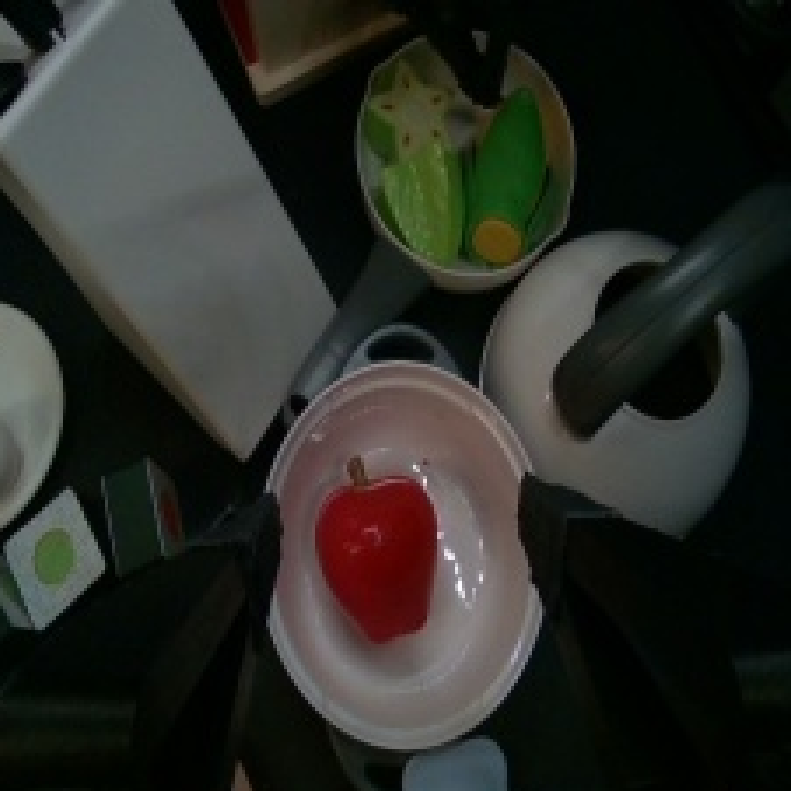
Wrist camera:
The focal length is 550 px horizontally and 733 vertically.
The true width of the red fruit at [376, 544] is 50 mm.
